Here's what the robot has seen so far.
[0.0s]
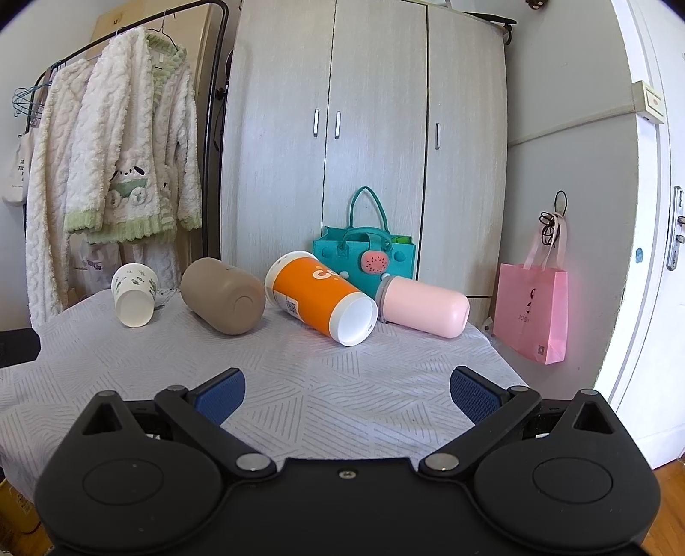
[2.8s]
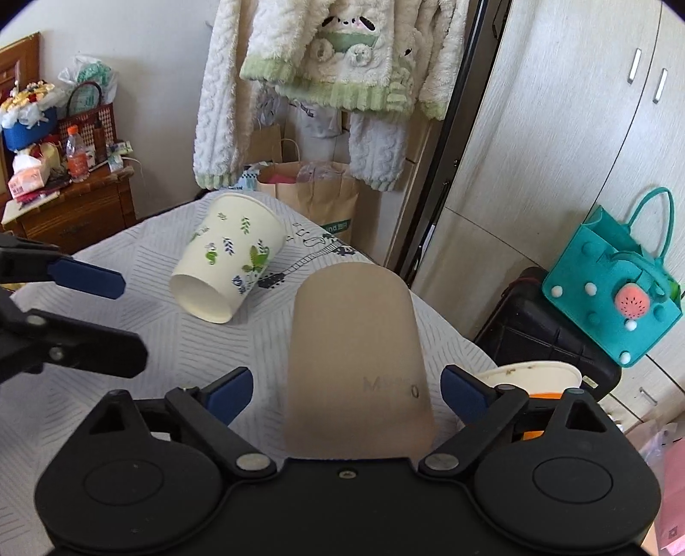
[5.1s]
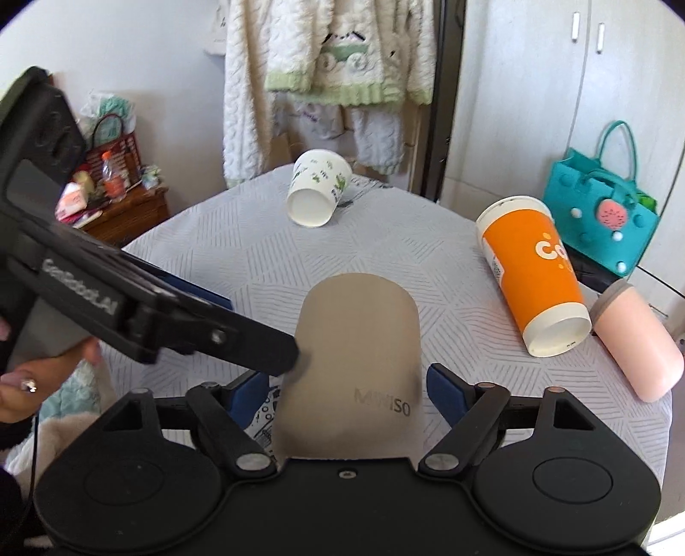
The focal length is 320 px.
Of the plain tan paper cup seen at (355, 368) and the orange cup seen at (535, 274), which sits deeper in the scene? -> orange cup
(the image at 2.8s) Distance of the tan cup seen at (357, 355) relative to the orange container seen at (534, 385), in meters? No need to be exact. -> 0.10
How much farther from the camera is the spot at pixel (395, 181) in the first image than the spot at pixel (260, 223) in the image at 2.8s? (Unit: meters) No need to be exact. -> 0.82
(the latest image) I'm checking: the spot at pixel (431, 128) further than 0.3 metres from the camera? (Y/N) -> Y
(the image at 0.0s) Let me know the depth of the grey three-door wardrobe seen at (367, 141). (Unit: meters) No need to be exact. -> 1.00
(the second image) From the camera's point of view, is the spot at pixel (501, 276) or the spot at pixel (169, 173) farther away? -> spot at pixel (169, 173)
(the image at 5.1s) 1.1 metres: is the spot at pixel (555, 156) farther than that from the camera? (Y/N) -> N
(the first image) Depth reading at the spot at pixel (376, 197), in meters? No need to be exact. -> 1.01
